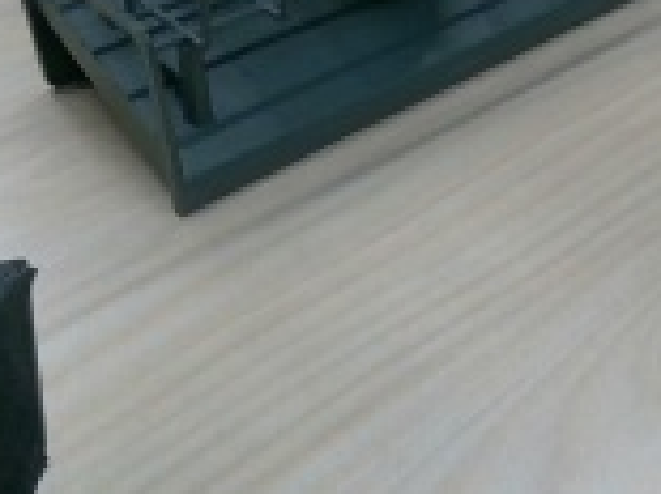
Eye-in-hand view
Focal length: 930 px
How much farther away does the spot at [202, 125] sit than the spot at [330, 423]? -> 6.6 centimeters.
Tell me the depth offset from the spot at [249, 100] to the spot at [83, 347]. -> -5.4 centimeters.
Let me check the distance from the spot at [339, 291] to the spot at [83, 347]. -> 6.9 centimeters.
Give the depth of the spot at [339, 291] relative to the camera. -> 25.2 centimeters.
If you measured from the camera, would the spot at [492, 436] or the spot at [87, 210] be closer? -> The spot at [492, 436].
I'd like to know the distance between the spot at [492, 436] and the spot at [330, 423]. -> 3.8 centimeters.
